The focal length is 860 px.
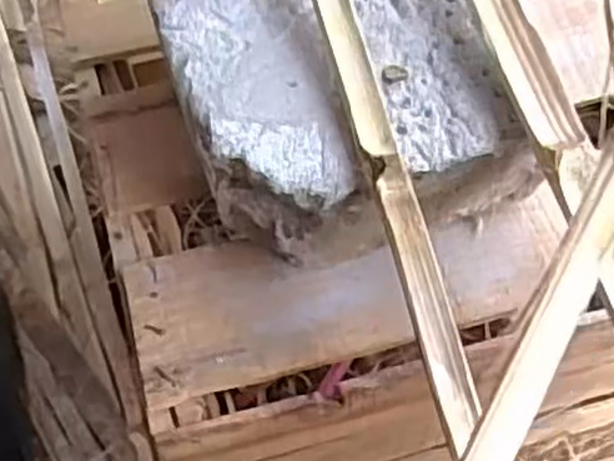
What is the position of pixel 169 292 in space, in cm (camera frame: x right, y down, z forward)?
(-7.9, 3.6, 50.2)

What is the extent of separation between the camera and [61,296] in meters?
0.823

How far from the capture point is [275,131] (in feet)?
1.454

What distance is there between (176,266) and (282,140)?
0.120 m

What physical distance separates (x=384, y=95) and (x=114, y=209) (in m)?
0.187

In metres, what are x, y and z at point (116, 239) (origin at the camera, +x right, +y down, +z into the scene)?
(-0.114, 0.006, 0.526)

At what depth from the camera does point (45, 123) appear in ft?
2.924

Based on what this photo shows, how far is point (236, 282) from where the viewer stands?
50.6cm

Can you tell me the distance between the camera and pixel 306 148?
43.9 centimetres

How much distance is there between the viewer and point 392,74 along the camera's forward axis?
456 millimetres

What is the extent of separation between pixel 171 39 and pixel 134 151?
0.337 ft

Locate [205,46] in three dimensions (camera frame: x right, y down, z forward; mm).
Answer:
(-54, -98, 468)

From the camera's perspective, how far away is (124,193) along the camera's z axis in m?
0.536

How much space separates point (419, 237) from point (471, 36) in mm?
124

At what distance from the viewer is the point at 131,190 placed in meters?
0.537

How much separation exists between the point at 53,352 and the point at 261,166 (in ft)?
1.434

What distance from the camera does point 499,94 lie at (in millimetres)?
449
